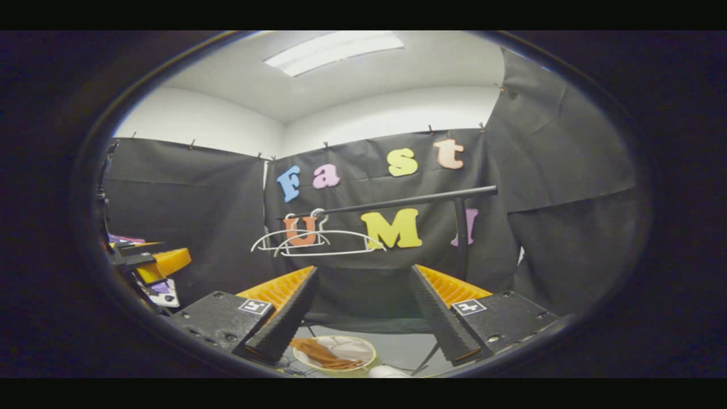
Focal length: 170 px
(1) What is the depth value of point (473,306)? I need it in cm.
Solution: Estimated at 6.3 centimeters.
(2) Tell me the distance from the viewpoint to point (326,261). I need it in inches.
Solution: It's roughly 45.0 inches from the lens.
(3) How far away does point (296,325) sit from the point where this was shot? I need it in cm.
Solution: About 8.0 centimeters.
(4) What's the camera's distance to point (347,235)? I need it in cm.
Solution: The camera is 110.7 centimeters from point (347,235).
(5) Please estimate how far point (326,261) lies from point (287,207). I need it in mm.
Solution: It's about 524 millimeters.
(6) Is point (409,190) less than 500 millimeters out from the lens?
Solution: no
